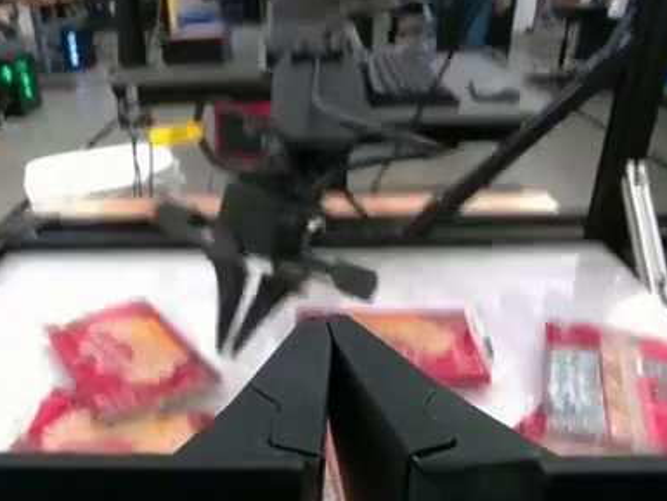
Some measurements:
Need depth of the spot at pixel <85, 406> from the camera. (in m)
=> 0.410
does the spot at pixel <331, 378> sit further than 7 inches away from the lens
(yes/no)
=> no
